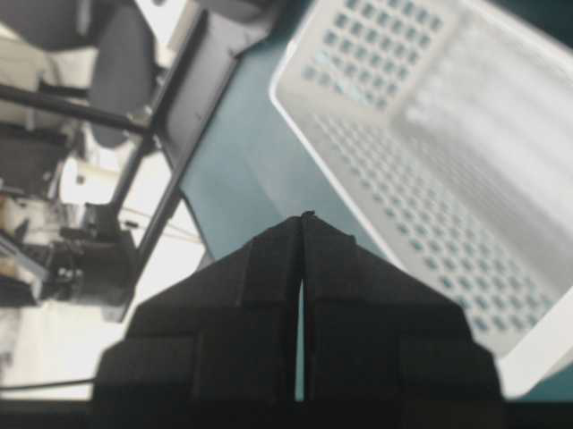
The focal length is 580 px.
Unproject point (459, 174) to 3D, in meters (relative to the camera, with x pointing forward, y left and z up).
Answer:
(0.438, -0.133, 0.036)

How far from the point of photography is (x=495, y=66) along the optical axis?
1.401ft

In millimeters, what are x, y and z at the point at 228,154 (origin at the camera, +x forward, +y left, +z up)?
(719, 67, 85)

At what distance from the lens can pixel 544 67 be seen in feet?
1.293

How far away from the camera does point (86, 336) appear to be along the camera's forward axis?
302.0 centimetres

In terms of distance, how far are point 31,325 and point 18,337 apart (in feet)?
1.023

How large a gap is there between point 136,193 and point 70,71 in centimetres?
327.9

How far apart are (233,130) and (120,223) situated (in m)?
0.378

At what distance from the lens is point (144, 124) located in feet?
3.054

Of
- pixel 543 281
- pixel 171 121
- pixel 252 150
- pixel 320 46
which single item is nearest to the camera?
pixel 543 281

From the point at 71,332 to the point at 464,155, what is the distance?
315.9 centimetres

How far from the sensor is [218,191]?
72.4cm

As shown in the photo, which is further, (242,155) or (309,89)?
(242,155)

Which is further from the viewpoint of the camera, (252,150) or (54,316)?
(54,316)

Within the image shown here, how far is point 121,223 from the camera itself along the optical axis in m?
1.004

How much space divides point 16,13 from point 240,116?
5.190 ft

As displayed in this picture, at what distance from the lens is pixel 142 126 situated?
930 mm

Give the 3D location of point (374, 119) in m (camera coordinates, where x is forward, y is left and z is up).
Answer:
(0.493, -0.078, 0.088)

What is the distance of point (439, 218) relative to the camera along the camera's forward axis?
40.1 centimetres

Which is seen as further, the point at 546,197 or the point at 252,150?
the point at 252,150

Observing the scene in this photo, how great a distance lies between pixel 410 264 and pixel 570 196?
124mm

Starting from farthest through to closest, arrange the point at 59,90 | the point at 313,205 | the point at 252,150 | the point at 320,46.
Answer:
the point at 59,90, the point at 252,150, the point at 313,205, the point at 320,46

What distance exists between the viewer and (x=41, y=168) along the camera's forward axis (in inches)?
135.92
